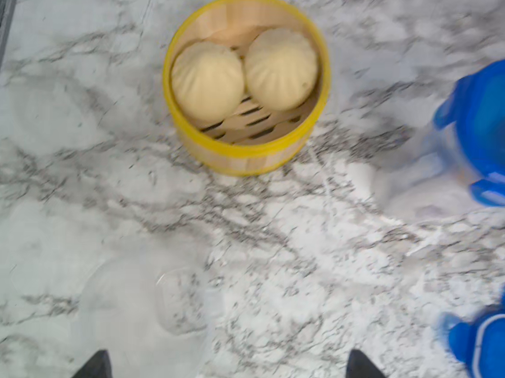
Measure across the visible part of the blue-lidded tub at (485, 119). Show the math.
Physical span: about 7.8 cm
Endpoints: (480, 70), (496, 205)
Span in the image = sqrt((496 - 480)^2 + (205 - 70)^2) = 136 px
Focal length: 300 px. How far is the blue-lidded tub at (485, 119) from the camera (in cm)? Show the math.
Depth = focal length * physical span / span in the image = 300 * 7.8 / 136 = 17.2 cm
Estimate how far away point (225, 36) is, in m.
0.33
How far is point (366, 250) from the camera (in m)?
0.30
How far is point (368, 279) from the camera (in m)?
0.30
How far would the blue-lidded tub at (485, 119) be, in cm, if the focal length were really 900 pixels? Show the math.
Depth = focal length * physical span / span in the image = 900 * 7.8 / 136 = 51.6 cm
